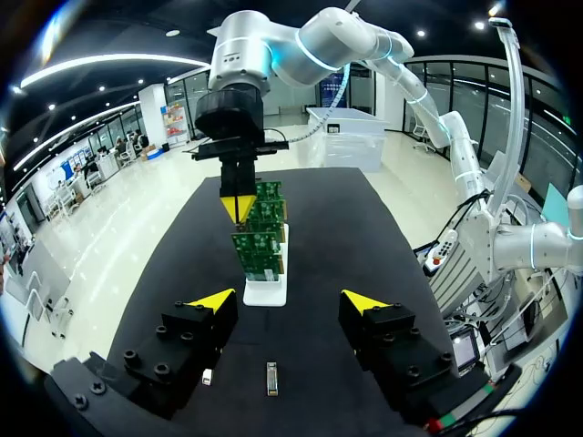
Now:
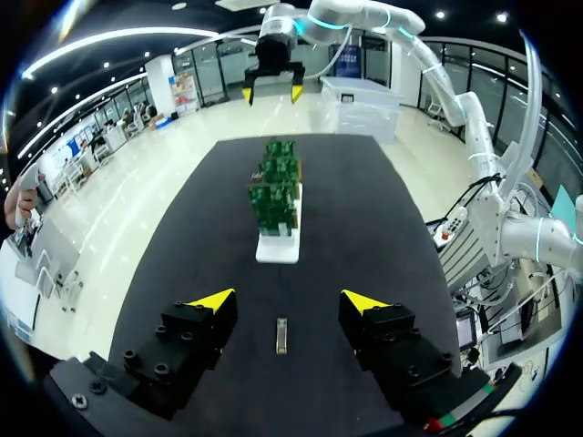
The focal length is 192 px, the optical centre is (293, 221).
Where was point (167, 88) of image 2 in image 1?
[159, 118]
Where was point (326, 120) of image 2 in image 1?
[313, 152]
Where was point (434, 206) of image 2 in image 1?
[424, 227]
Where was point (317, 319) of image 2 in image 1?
[307, 360]
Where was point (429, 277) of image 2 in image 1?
[421, 308]
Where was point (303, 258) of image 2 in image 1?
[291, 299]
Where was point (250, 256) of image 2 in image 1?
[238, 299]
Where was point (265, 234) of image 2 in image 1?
[251, 279]
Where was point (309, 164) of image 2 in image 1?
[295, 201]
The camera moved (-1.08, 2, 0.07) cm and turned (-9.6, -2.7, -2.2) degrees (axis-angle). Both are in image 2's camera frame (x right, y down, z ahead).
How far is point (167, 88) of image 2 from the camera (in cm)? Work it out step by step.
Same point in image 1: (159, 118)
Lens distortion: too large to triangulate
Depth ≈ 370.9 cm
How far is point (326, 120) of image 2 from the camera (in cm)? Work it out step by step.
Same point in image 1: (313, 152)
Lens distortion: too large to triangulate
Depth ≈ 245.1 cm
